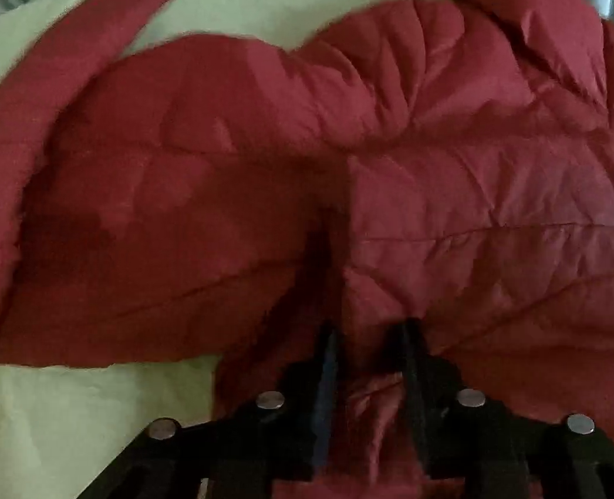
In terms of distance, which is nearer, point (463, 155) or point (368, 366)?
point (368, 366)

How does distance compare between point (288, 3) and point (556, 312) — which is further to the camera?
point (288, 3)

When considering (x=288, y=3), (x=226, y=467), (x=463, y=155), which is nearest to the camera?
(x=226, y=467)

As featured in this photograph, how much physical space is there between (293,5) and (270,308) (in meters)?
0.306

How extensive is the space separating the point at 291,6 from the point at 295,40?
0.058 metres

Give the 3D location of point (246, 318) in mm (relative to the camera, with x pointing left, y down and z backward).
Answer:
(26, 29, -151)

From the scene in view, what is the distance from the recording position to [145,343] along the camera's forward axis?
151mm

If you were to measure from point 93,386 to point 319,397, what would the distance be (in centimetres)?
15.7

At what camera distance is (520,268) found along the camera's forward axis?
5.51 inches

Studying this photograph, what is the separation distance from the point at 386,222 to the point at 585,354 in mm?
118

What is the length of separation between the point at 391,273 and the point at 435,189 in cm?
4.2

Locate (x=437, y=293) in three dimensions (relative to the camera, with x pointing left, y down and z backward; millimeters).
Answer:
(-52, 18, -139)

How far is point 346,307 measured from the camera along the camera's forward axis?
124 millimetres

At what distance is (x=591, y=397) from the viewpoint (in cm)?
11.7

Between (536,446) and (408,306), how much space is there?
0.079 metres

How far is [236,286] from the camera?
0.152 metres

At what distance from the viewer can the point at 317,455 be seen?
71 mm

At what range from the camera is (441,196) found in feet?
0.475

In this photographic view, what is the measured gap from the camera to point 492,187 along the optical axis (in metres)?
0.148

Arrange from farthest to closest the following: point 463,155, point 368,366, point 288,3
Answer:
point 288,3 > point 463,155 > point 368,366

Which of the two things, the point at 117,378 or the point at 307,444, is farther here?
the point at 117,378

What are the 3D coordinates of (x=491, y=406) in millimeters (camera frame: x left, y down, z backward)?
(-41, 37, -70)

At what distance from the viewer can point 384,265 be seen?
0.134 m
